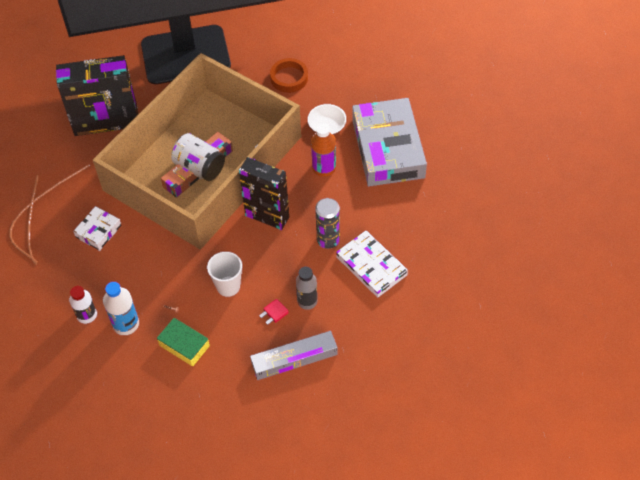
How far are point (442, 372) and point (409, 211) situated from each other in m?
0.421

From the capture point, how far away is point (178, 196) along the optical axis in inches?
98.39

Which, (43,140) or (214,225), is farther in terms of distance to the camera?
(43,140)

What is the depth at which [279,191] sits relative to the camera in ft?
7.613

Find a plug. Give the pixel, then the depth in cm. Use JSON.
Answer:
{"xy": [274, 311], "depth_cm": 231.0}

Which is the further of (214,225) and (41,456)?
(214,225)

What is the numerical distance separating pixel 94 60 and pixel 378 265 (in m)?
0.832

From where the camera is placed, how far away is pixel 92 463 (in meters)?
2.141

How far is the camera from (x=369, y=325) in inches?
90.65

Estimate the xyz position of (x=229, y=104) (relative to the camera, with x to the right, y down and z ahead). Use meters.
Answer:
(-0.229, -0.342, 2.652)

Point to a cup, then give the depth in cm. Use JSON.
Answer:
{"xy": [226, 272], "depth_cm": 236.2}

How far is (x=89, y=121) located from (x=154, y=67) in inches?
9.94

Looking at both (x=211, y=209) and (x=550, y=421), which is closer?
(x=550, y=421)

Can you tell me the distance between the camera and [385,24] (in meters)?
2.797

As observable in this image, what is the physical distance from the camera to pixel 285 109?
2.524 meters

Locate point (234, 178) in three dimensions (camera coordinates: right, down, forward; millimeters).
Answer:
(-194, -140, 2387)

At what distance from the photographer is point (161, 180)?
8.166 ft

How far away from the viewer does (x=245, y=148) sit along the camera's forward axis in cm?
257.4

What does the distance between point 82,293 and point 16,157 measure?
1.693ft
